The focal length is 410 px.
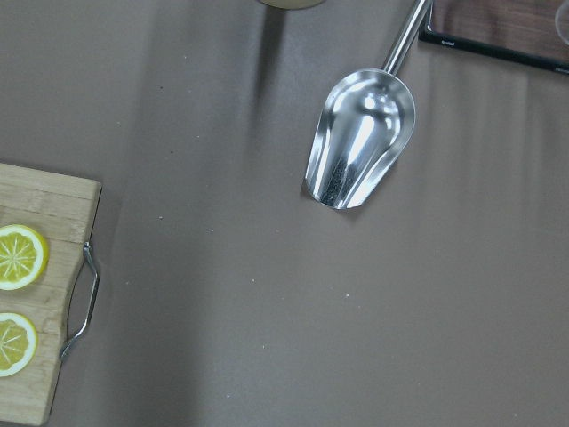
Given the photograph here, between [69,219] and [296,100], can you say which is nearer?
[69,219]

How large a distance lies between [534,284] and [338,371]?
244mm

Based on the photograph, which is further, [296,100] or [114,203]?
[296,100]

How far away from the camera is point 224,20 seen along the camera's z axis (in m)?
0.468

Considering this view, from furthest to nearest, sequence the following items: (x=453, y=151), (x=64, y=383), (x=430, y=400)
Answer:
(x=453, y=151)
(x=430, y=400)
(x=64, y=383)

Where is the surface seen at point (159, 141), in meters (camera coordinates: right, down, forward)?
(-0.136, -0.076, 0.445)

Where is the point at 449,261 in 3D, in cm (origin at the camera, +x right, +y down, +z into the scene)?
(18.2, 5.4, 45.8)

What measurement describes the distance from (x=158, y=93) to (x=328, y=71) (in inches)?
7.57

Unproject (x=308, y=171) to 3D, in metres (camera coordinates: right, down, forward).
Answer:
(0.024, -0.044, 0.440)

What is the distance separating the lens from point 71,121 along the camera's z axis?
43.9 cm

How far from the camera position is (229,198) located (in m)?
0.444

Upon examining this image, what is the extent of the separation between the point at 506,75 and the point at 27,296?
1.895ft

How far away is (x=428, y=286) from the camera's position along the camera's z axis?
45.2 centimetres

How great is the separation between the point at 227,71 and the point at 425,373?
0.395 metres

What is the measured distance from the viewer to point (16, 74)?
1.441 feet

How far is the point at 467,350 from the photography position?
0.448m

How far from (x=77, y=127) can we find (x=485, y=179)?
0.457 metres

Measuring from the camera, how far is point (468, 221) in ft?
1.527

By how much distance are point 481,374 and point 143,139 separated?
1.463 ft

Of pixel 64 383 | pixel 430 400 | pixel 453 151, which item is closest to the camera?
pixel 64 383

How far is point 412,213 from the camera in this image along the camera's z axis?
0.461 metres

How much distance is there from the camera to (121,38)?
0.455 m

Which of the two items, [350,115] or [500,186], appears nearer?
[350,115]
